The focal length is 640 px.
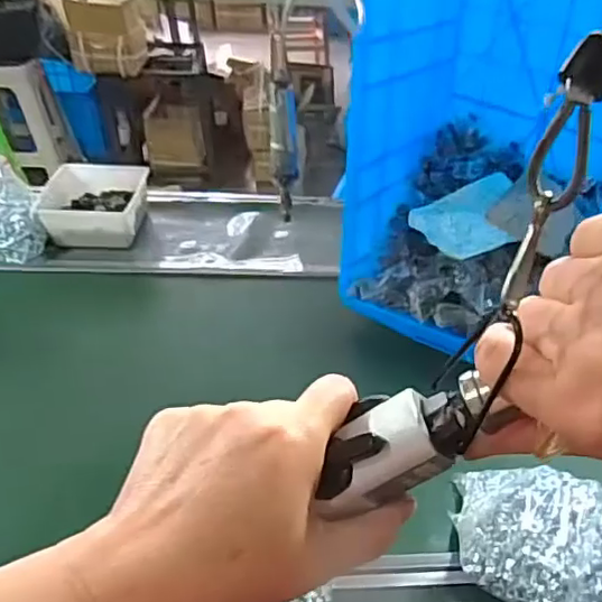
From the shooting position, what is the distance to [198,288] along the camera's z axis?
128.3 cm

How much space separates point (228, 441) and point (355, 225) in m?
0.795

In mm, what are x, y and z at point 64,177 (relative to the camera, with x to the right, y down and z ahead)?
(-414, -203, 1372)

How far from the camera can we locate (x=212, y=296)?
1283 mm

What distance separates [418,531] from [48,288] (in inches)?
31.33

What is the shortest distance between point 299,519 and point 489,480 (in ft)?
1.764

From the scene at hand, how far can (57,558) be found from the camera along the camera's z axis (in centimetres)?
21.7

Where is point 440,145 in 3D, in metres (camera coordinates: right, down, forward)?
(0.232, -0.241, 1.084)

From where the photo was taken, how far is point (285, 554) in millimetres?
214

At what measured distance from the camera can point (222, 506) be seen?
213 mm

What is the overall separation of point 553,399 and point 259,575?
0.383ft

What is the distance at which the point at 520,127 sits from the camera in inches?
42.35

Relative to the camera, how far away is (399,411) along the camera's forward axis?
0.235 meters

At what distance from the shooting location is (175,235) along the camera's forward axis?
4.253ft

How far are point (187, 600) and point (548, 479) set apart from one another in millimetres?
564

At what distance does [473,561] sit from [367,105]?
24.56 inches

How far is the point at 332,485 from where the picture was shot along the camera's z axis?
23.5 centimetres

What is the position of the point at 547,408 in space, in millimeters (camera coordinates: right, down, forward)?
(80, 34, 193)
